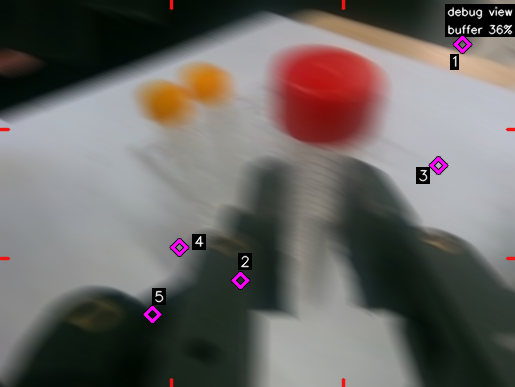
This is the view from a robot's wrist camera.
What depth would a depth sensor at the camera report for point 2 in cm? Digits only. 6.1
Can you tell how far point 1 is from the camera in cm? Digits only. 172.1
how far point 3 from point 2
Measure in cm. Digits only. 27.9
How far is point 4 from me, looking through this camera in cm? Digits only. 25.9
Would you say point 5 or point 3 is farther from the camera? point 3
